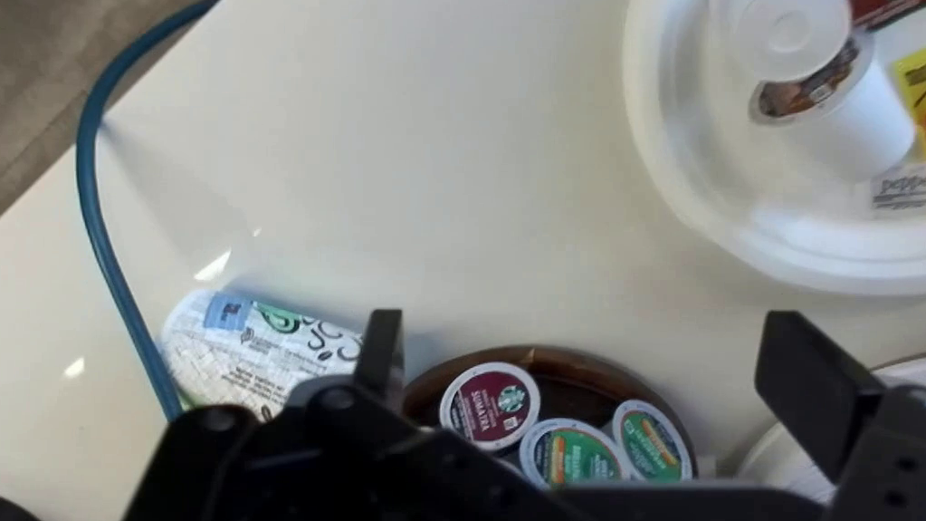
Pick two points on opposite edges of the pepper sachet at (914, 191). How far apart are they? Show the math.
Real size ≈ 2.3 cm
Edges: (913, 163), (915, 214)
Size in pixels = √((915 - 913)² + (214 - 163)²) = 51 px
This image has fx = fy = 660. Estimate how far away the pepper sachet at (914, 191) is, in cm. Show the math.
Depth = focal length × real size / size in pixels = 660 × 2.3 / 51 = 29.8 cm
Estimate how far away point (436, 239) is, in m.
0.349
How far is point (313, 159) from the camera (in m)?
0.338
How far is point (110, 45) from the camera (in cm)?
129.6
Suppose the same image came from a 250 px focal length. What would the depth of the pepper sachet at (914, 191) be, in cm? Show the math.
Depth = focal length × real size / size in pixels = 250 × 2.3 / 51 = 11.3 cm
